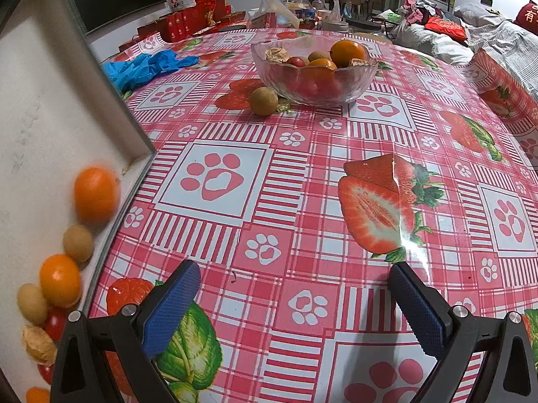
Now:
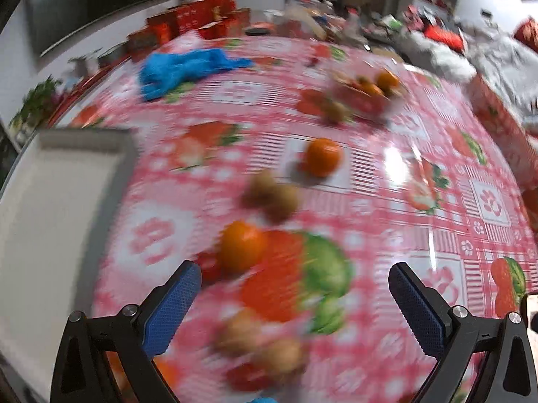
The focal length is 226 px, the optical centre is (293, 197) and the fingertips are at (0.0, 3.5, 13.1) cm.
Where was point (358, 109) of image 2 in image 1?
[300, 93]
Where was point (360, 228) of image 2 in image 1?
[250, 290]
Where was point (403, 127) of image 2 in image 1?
[371, 112]
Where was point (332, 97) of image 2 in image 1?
[267, 82]
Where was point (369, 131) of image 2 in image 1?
[315, 122]
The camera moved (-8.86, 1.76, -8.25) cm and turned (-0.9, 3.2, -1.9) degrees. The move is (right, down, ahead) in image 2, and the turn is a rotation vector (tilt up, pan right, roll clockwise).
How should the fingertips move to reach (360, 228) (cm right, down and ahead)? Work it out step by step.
Match in image 1: (250, 290)
Lens distortion: small
Corrected for the turn = (250, 290) rotated by (0.9, -3.2, 1.9) degrees = (234, 285)
Shift in x = 234 - 360 = -126 px
Pixels from centre = 234 - 293 = -59 px
Depth = (focal length * move right - pixels from centre * move ahead) / shift = (226 * (-8.86) - (-59) * (-8.25)) / (-126) = (-2002.36 - 486.75) / (-126) = -2489.11 / (-126) = 19.8 cm
Right of the camera ~ 6.1 cm
Down from the camera ~ 2.7 cm
From the fingertips = (right, down, depth) - fingertips = (6.1, 2.7, 19.8) - (0.0, 3.5, 13.1) = (6.1, -0.8, 6.7) cm
Is that point where the fingertips would close? no
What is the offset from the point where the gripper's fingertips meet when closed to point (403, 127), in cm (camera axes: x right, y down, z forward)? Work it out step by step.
Match in image 1: (371, 112)
Lens distortion: too large to triangulate
Depth by eye ~ 28.8 cm
Right of the camera ~ 15.8 cm
Down from the camera ~ -10.2 cm
From the fingertips = (right, down, depth) - fingertips = (15.8, -10.2, 28.8) - (0.0, 3.5, 13.1) = (15.8, -13.7, 15.7) cm
Is that point where the fingertips would close? no
